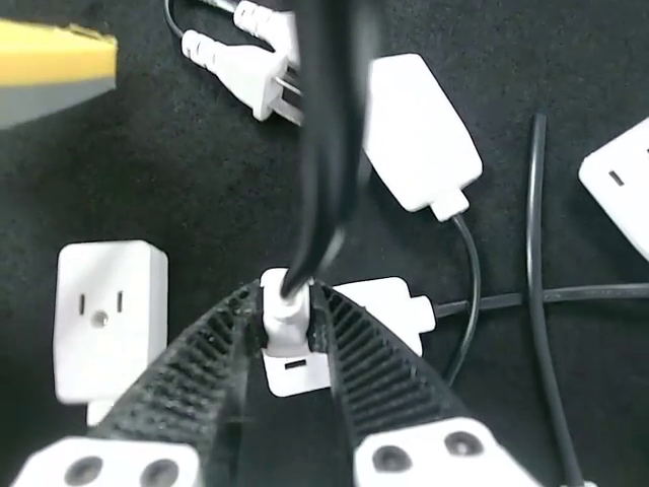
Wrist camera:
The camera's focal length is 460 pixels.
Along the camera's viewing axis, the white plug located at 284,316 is 11.8cm out.
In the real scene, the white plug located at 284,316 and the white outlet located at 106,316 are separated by 6.2cm, point to point.
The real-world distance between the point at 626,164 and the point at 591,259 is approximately 3.5cm.
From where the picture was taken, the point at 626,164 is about 14.8cm away.
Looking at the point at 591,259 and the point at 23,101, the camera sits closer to the point at 23,101.
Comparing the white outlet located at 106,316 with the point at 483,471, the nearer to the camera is the point at 483,471.
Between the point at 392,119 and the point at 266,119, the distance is 5.0cm.
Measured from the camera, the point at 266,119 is 17.4cm away.
